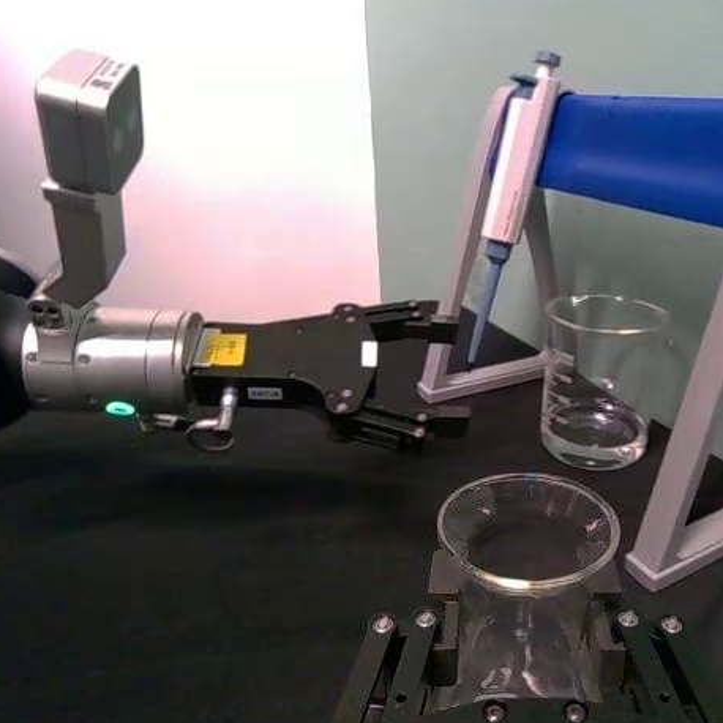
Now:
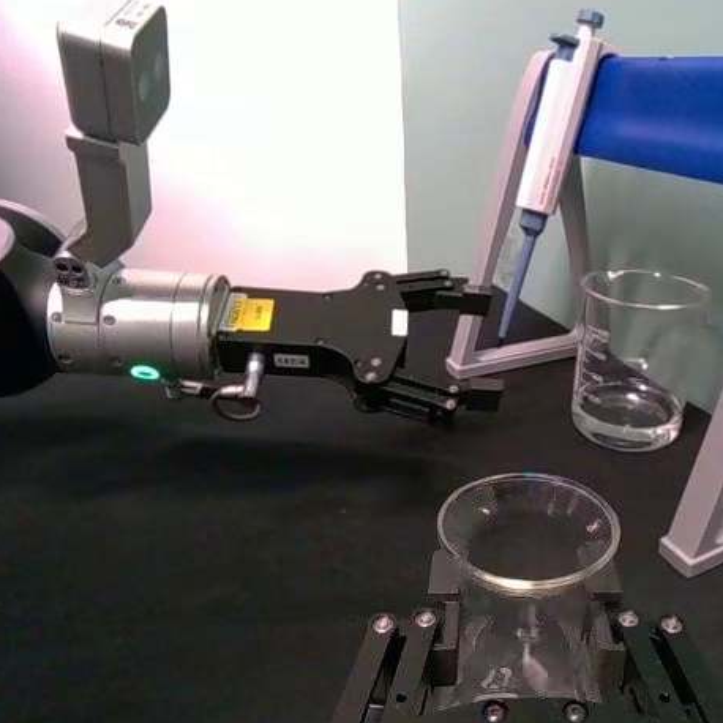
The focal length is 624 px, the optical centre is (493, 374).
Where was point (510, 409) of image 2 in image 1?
[479, 434]
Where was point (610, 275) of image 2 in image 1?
[574, 300]
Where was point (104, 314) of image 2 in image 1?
[80, 353]
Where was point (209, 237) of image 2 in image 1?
[180, 264]
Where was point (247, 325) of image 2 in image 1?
[220, 361]
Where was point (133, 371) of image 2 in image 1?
[108, 408]
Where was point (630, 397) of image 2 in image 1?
[597, 417]
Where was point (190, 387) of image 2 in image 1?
[164, 420]
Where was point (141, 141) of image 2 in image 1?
[116, 191]
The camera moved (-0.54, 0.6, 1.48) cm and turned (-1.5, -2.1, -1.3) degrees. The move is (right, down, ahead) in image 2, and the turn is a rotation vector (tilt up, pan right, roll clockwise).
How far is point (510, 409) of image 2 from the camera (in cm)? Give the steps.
Match in image 1: (479, 434)
Lens distortion: small
Without the rotation = (479, 434) rotated by (1.5, 2.1, 1.3) degrees = (501, 417)
Shift in x = 501 − 510 = -9 px, too small to triangulate
Depth ≈ 51.9 cm
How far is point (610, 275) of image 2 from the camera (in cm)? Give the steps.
Match in image 1: (574, 300)
Lens distortion: small
Without the rotation = (574, 300) rotated by (1.5, 2.1, 1.3) degrees = (600, 285)
Shift in x = 600 − 610 = -10 px
Pixels from centre = 600 − 493 = 107 px
Depth = (focal length × move right − pixels from centre × move ahead) / shift = (624 × (-0.54) − 107 × 1.48) / (-10) = (-336.96 − 158.36) / (-10) = -495.32 / (-10) = 49.5 cm
